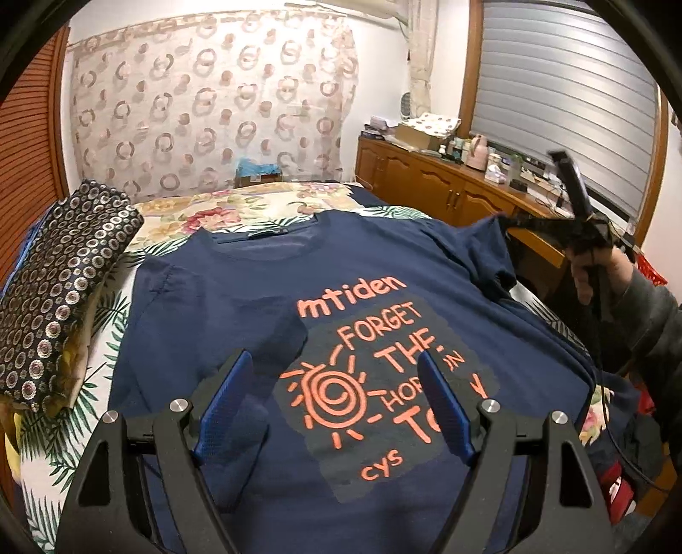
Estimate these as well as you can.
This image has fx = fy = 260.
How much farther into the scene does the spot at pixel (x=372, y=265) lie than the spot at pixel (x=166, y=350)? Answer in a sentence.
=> Seen from the camera, the spot at pixel (x=372, y=265) lies further off than the spot at pixel (x=166, y=350) by about 5.4 inches.
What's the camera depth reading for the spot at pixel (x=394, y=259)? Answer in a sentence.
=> The spot at pixel (x=394, y=259) appears at a camera distance of 13.3 inches.
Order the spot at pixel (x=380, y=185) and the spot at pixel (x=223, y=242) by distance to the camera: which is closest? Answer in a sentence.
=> Of the spot at pixel (x=223, y=242) and the spot at pixel (x=380, y=185), the one nearer the lens is the spot at pixel (x=223, y=242).
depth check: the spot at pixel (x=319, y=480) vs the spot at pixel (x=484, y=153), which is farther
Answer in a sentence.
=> Comparing how far the spot at pixel (x=319, y=480) and the spot at pixel (x=484, y=153) are from the camera, the farther is the spot at pixel (x=484, y=153).
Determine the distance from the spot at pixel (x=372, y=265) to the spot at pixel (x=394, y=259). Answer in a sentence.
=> The segment joining the spot at pixel (x=372, y=265) and the spot at pixel (x=394, y=259) has a length of 1.4 inches.
